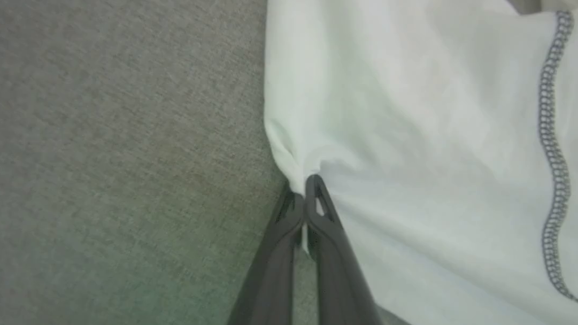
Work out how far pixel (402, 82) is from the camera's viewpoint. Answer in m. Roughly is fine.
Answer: 0.12 m
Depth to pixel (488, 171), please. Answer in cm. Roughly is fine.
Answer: 12 cm
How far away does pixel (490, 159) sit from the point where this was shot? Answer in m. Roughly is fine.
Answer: 0.12 m
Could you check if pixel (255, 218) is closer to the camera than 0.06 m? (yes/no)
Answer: No
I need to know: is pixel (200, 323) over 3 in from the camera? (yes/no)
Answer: Yes
